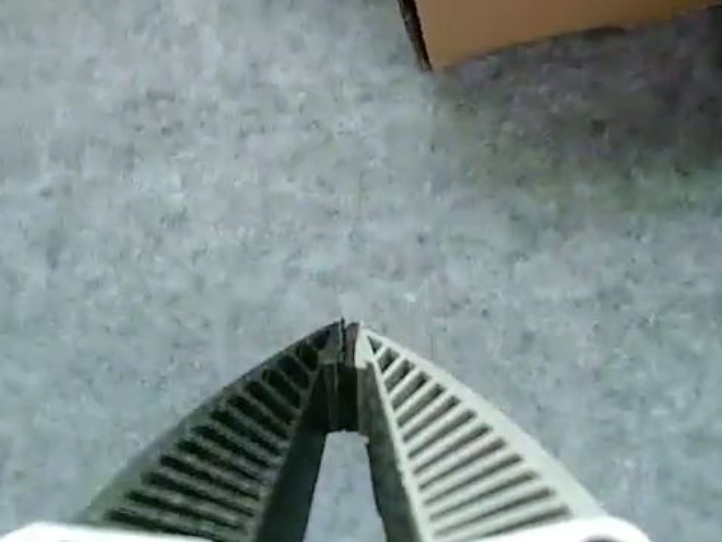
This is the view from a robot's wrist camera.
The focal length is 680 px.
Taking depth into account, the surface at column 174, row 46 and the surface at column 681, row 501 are 169 millimeters apart.
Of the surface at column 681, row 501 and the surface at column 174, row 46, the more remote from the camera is the surface at column 174, row 46.
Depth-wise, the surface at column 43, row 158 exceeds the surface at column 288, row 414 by 88 millimeters.
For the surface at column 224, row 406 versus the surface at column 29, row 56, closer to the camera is the surface at column 224, row 406.
